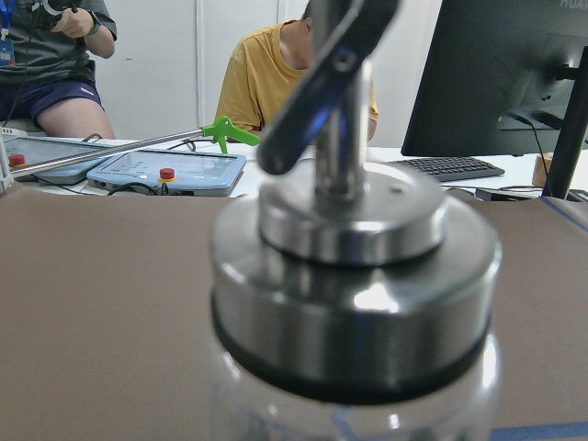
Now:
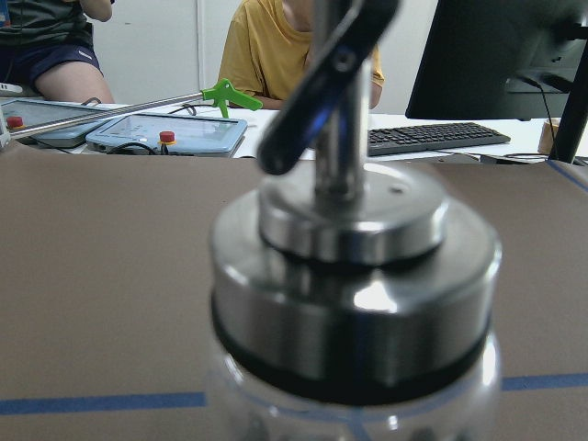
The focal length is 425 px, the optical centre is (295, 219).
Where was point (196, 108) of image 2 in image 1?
[195, 144]
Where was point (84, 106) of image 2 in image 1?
[86, 142]
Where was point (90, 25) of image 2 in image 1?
[92, 62]
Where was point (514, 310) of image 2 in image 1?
[513, 356]
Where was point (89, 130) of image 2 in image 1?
[90, 168]
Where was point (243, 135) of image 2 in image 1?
[242, 170]
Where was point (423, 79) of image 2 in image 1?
[417, 119]
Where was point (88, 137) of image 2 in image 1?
[89, 174]
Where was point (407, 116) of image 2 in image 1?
[402, 153]
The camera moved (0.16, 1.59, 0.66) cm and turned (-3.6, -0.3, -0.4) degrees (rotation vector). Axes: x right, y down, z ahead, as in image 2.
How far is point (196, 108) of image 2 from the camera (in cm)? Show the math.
In image 1: (195, 144)
Lens distortion: small
With the camera's turn undone = (195, 144) rotated by (3.6, 0.3, 0.4) degrees = (197, 116)
Disparity in y = 116 - 108 = 8 px, too small to triangulate
Estimated depth ~ 113.2 cm
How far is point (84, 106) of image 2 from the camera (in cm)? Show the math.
In image 1: (86, 142)
Lens distortion: small
With the camera's turn undone = (86, 142) rotated by (3.6, 0.3, 0.4) degrees = (87, 113)
Disparity in y = 113 - 106 = 7 px, too small to triangulate
Estimated depth ~ 104.6 cm
